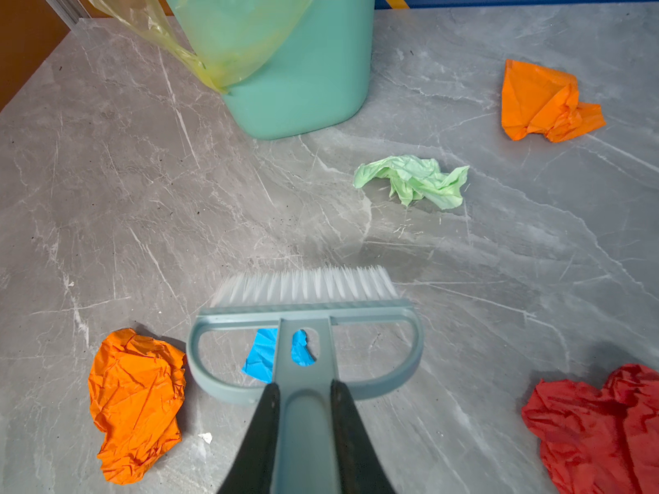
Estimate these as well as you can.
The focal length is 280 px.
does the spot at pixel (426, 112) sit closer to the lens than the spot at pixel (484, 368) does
No

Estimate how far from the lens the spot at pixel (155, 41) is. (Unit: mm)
240

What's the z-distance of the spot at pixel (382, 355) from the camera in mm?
254

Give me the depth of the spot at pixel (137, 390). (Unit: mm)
240

